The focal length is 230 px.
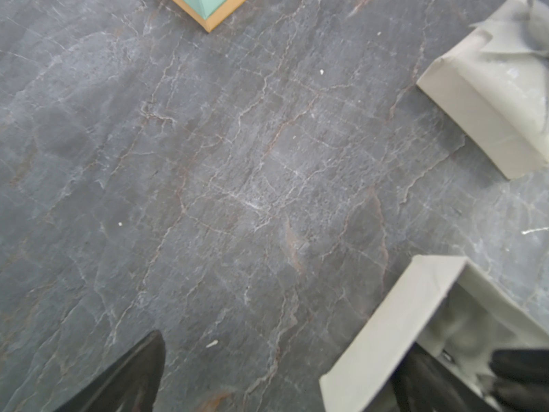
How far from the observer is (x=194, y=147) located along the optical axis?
0.418ft

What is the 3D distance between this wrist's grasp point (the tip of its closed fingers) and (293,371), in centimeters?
2.4

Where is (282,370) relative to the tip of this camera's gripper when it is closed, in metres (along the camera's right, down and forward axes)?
(0.002, 0.020, 0.011)

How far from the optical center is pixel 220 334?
109 millimetres

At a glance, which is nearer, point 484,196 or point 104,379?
point 104,379

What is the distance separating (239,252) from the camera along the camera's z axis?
0.12m

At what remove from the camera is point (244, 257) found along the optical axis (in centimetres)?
11.6

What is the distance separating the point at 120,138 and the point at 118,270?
0.07m

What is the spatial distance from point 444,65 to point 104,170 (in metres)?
0.19

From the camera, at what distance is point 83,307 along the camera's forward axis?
11.0cm

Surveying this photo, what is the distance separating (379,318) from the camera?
10.4 centimetres

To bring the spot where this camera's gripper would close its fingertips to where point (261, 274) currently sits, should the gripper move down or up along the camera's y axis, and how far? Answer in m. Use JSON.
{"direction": "up", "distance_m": 0.019}

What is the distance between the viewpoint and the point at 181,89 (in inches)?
5.30

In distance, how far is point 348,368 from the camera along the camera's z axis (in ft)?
0.32

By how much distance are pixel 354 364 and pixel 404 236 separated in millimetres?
63

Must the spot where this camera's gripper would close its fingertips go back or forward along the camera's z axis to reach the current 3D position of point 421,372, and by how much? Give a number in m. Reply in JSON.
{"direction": "back", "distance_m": 0.022}

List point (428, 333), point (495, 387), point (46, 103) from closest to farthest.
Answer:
1. point (495, 387)
2. point (428, 333)
3. point (46, 103)

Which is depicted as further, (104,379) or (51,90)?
(51,90)

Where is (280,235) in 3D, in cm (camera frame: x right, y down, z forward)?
(0.3, 1.4, 11.9)

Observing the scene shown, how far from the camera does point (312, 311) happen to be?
0.365 ft

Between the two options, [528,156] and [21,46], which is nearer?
[528,156]

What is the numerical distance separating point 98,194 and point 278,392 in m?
0.13

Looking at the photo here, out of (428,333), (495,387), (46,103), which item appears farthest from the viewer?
(46,103)

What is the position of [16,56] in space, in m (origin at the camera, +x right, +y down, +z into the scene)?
(-0.150, -0.081, 0.136)

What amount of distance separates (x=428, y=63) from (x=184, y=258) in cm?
17.9

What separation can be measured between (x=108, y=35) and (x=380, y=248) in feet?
0.64

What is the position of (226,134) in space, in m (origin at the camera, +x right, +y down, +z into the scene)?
(-0.027, -0.037, 0.130)
